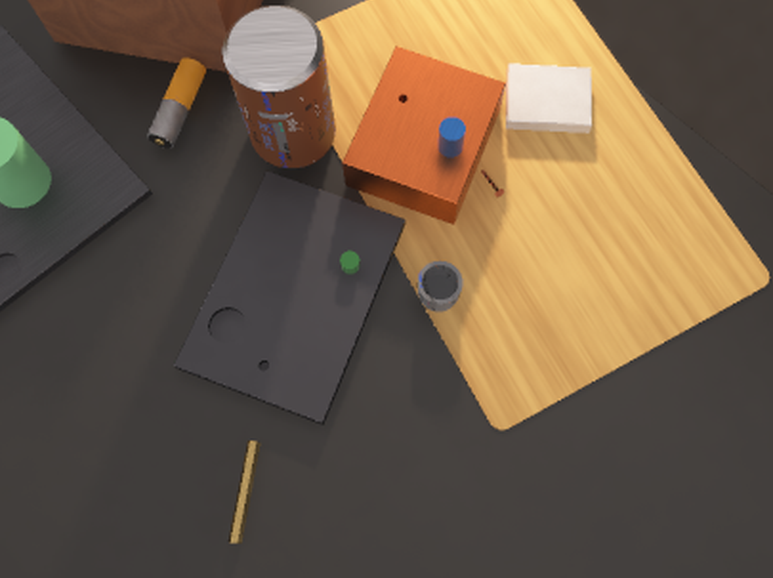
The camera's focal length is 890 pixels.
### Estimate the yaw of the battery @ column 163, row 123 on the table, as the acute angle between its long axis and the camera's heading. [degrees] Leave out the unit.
20

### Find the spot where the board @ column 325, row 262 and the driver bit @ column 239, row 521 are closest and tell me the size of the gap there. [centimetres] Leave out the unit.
2.6

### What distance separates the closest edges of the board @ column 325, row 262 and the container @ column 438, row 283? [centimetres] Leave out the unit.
2.6

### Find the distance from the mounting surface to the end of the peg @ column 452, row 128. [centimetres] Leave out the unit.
2.6

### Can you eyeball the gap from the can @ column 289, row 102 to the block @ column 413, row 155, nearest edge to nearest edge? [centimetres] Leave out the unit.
2.2

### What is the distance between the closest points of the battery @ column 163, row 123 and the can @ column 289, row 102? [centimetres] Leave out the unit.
4.9

